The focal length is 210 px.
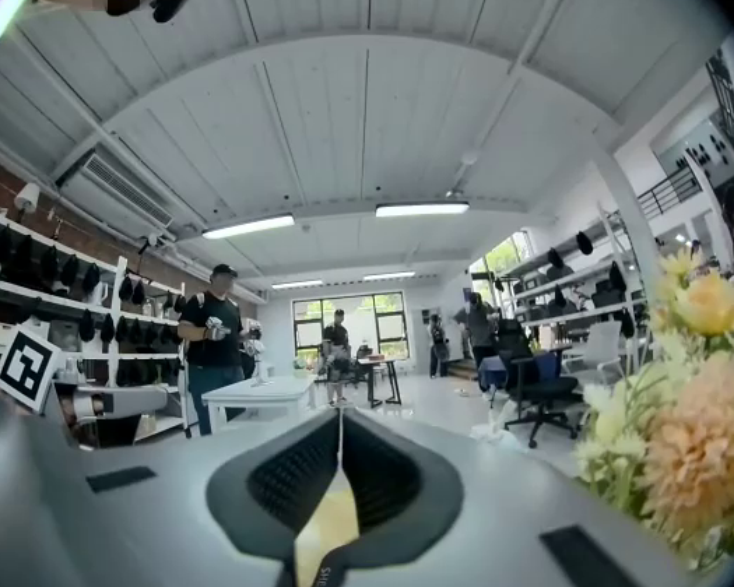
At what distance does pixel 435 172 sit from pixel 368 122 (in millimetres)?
1107

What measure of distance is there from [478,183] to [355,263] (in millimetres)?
2809

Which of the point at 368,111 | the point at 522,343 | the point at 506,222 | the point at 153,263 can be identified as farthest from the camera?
the point at 506,222

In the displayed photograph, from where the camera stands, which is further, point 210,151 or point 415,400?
point 415,400

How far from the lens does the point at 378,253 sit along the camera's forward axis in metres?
4.565

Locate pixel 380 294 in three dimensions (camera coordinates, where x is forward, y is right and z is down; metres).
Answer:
(5.430, 0.364, 0.018)

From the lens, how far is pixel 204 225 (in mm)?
2497

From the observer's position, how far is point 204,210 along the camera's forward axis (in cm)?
232.8

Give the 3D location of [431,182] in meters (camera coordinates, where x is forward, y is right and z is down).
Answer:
(2.580, 0.859, -1.458)

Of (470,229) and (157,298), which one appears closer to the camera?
(157,298)

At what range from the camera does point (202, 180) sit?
186.8 centimetres

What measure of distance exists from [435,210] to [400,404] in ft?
9.600

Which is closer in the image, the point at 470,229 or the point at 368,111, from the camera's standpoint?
the point at 368,111

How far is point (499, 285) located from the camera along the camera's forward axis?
321.4 centimetres

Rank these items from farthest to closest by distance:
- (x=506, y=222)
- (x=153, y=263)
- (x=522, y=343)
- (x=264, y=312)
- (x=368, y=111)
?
(x=264, y=312) → (x=506, y=222) → (x=153, y=263) → (x=522, y=343) → (x=368, y=111)

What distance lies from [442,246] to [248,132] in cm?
413.0

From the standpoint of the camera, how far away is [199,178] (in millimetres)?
1817

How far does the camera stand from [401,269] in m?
5.122

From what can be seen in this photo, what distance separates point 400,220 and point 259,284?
11.920 feet

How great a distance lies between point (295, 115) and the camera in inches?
58.48

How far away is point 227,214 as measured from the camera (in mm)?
2528

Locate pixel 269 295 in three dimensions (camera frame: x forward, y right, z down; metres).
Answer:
(5.000, -2.482, 0.038)

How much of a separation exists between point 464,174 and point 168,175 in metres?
3.567
